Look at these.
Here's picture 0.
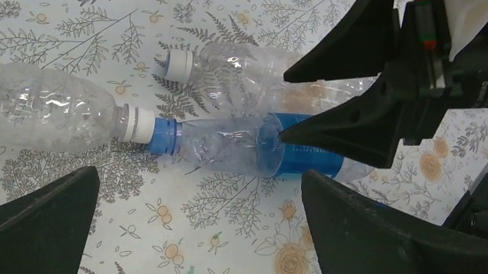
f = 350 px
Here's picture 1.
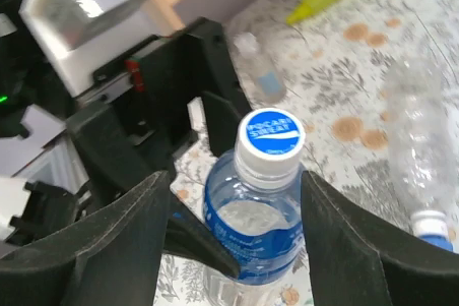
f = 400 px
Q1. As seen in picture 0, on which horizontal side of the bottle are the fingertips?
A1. right

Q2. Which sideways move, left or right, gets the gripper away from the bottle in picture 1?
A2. left

